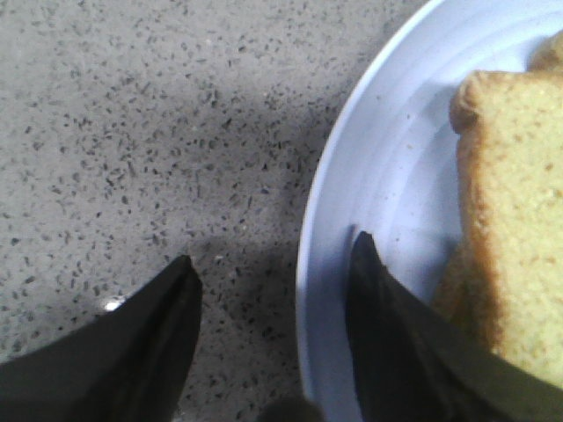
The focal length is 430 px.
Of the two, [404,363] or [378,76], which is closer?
[404,363]

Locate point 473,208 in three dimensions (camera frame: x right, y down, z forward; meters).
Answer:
(0.051, 0.005, 0.116)

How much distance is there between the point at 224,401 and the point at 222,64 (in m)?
0.111

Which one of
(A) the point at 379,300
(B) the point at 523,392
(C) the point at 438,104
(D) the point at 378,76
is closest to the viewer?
(B) the point at 523,392

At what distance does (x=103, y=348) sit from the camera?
72mm

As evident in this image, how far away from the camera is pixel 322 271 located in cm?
12.1

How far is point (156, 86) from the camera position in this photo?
0.485ft

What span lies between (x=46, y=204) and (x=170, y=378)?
3.17 inches

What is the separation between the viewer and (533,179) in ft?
0.371

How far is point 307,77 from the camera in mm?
151

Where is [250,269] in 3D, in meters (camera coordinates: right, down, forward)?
(-0.011, 0.026, 0.142)

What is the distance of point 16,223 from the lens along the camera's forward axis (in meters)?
0.140

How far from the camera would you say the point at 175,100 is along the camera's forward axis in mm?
148

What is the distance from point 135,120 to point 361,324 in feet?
0.321

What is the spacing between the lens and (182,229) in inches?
5.59

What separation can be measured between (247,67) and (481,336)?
4.31 inches

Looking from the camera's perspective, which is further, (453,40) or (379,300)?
(453,40)

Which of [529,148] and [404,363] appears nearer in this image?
[404,363]

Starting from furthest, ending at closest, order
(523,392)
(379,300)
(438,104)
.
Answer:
(438,104), (379,300), (523,392)

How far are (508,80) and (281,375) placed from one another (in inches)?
4.32

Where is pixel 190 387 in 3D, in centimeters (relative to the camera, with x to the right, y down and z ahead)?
(-2.9, 6.1, 13.6)

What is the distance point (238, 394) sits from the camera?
0.447 feet

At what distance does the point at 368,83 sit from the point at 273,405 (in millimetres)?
84
